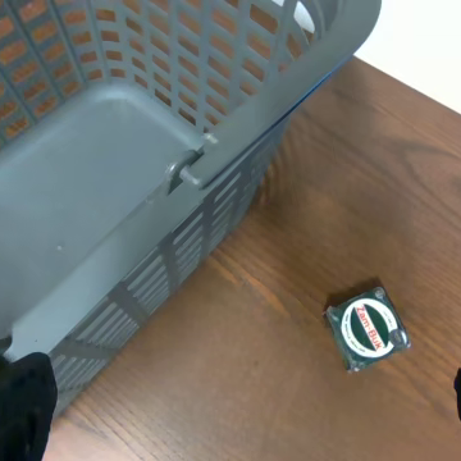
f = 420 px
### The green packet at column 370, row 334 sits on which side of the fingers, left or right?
right

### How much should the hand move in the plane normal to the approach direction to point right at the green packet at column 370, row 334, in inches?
right by 4 / down by 8

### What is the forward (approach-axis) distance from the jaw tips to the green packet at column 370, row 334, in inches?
10

